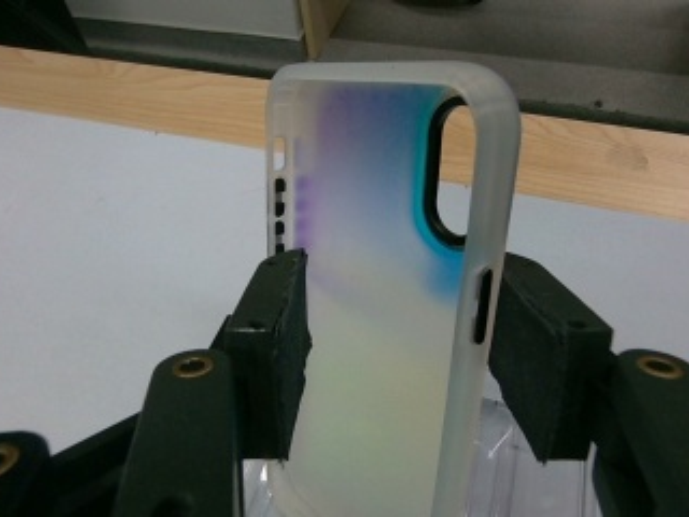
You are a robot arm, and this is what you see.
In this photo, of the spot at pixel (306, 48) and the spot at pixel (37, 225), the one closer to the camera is the spot at pixel (37, 225).
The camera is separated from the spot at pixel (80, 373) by 0.21 meters.
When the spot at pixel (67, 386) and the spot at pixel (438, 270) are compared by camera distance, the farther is the spot at pixel (67, 386).
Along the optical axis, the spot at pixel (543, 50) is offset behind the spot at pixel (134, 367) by 1.16 meters.
